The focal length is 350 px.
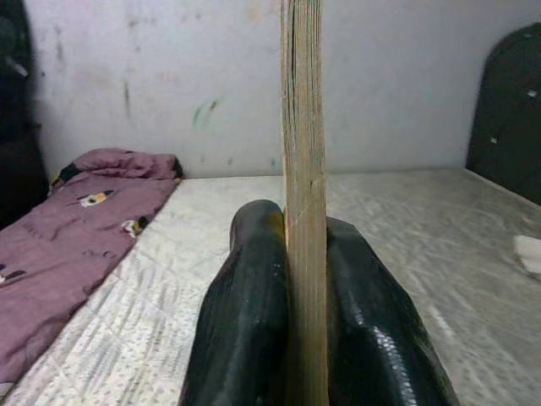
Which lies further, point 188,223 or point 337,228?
point 188,223

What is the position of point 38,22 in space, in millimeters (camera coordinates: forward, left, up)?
(1296, 883, 679)

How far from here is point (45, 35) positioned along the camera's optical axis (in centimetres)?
131.2

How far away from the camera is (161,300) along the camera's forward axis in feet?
2.462

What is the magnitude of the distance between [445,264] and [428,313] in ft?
0.684

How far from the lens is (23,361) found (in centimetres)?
59.3

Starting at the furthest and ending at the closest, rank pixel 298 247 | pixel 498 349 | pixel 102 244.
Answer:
pixel 102 244 → pixel 498 349 → pixel 298 247

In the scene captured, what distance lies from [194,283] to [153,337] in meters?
0.171

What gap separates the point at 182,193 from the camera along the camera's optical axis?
4.417ft

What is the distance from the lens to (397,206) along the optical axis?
116.7 centimetres

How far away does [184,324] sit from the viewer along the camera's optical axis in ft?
2.225

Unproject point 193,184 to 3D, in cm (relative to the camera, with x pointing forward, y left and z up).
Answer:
(143.7, 33.0, 7.1)

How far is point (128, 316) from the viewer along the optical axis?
707 millimetres

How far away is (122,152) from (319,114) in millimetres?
1520

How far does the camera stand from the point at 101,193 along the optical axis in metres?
1.279

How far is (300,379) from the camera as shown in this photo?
6.7 cm

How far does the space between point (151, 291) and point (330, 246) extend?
78.8 cm

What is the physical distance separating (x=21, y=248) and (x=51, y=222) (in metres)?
0.143

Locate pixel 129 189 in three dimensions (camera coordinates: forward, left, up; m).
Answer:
(1.308, 0.544, 0.049)

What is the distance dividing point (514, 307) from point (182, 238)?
0.828 m

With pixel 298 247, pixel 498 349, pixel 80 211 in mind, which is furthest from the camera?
pixel 80 211

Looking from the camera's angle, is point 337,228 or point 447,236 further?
point 447,236

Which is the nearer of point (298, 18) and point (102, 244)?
point (298, 18)
